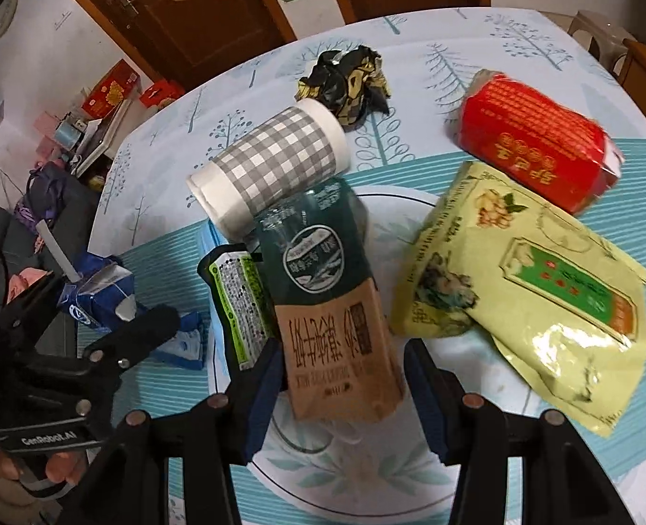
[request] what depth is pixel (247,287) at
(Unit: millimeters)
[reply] 134 mm.
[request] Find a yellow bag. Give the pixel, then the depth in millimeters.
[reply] (523,289), 99 mm
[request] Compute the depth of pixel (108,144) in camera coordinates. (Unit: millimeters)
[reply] 1140 mm.
